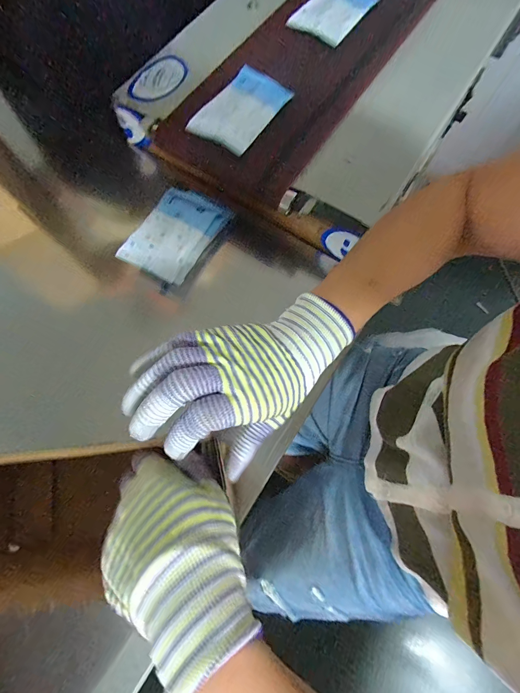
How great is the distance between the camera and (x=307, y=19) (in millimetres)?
489

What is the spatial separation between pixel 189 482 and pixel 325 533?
0.358m

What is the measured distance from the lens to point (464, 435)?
0.940 ft

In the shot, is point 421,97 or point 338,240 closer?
point 338,240

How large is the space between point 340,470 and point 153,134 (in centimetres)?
54.1

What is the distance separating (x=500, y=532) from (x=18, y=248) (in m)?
0.654

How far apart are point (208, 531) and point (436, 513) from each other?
0.266 metres

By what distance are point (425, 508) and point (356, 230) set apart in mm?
334

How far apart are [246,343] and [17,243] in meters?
0.451

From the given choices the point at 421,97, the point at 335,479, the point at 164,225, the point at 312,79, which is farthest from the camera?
the point at 421,97

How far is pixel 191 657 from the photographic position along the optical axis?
0.496 feet

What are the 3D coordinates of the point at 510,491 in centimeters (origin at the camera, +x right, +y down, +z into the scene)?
(18.2, 10.6, 24.0)

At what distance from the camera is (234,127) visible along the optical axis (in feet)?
1.377

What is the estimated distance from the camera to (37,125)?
64.2 cm

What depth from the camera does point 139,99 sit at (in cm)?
45.9

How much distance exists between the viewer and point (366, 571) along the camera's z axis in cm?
43.7

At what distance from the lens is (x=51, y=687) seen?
46.7cm

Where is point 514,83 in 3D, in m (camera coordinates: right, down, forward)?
(0.697, -0.721, 0.904)

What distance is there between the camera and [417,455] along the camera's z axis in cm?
35.7

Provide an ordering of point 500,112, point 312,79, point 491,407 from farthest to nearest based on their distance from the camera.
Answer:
point 500,112 → point 312,79 → point 491,407

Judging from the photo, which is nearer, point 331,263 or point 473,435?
point 473,435

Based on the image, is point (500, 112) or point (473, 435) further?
point (500, 112)

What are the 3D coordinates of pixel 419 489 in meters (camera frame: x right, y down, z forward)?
(0.171, 0.154, 0.354)
